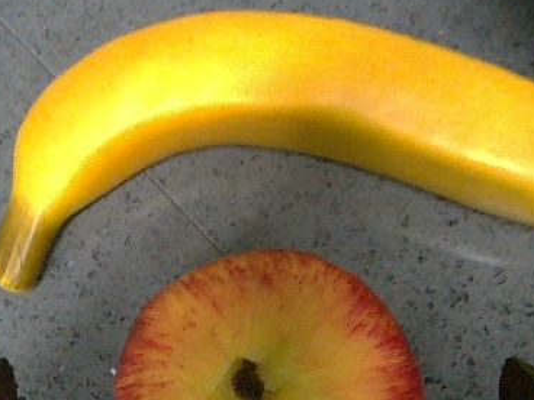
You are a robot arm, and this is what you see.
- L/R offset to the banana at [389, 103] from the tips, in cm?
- 4.4 cm to the right
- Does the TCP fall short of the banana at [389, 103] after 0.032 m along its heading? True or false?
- true
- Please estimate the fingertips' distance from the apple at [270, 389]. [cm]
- 1.2 cm
